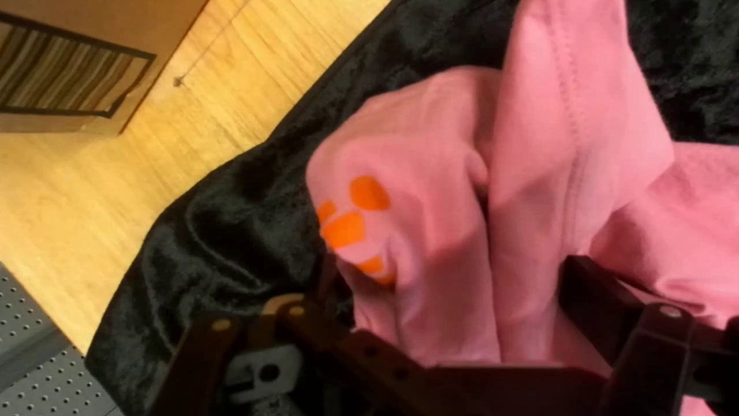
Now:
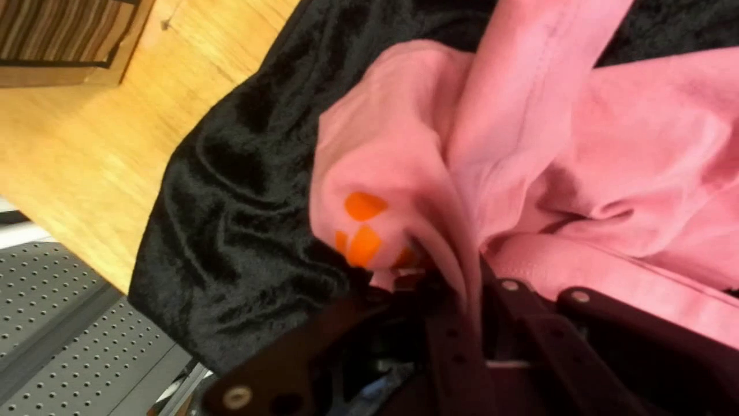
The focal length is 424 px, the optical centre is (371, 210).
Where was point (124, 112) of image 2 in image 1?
[119, 162]
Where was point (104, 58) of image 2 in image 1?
[106, 107]
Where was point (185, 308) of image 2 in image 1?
[144, 383]
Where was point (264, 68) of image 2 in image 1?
[271, 140]
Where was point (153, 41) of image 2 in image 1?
[163, 95]
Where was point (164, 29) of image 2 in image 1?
[176, 85]
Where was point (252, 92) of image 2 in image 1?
[255, 162]
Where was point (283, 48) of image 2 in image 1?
[296, 121]
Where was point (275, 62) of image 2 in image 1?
[284, 135]
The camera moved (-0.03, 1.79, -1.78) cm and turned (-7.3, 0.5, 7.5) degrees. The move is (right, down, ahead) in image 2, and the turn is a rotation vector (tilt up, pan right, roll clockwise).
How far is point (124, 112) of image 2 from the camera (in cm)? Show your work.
Same point in image 1: (119, 162)
Lens distortion: small
With the camera's turn undone = (119, 162) rotated by (7.3, -0.5, -7.5) degrees = (102, 141)
Disparity in y = 141 - 112 = 29 px
Pixels from centre = 141 - 210 = -69 px
Depth = (focal length * move down - pixels from centre * move ahead) / disparity = (424 * 1.79 - (-69) * (-1.78)) / 29 = (758.96 - 122.82) / 29 = 636.14 / 29 = 21.9 cm
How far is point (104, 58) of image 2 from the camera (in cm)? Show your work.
Same point in image 1: (106, 107)
Lens distortion: small
With the camera's turn undone = (106, 107) rotated by (7.3, -0.5, -7.5) degrees = (76, 85)
Disparity in x = 76 - 104 = -28 px
Pixels from centre = 76 - 371 = -295 px
Depth = (focal length * move right - pixels from centre * move ahead) / disparity = (424 * (-0.03) - (-295) * (-1.78)) / (-28) = (-12.72 - 525.1) / (-28) = -537.82 / (-28) = 19.2 cm
